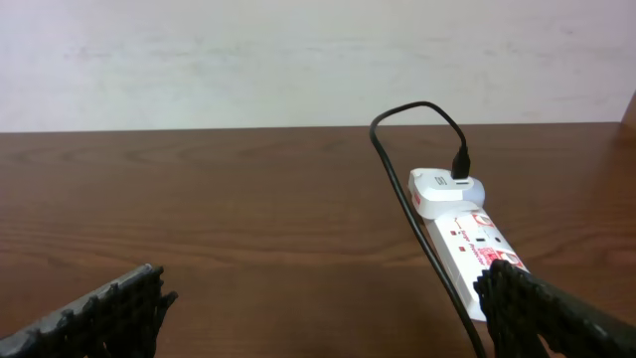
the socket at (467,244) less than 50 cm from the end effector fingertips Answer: yes
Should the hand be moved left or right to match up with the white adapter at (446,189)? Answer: right
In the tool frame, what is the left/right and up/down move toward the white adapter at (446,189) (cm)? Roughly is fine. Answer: 14 cm right and 8 cm down
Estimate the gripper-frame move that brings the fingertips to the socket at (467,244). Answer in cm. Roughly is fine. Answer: 14 cm right, 11 cm down and 18 cm forward
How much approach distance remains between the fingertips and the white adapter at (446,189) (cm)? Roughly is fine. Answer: approximately 23 cm
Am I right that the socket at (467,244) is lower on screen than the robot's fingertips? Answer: no
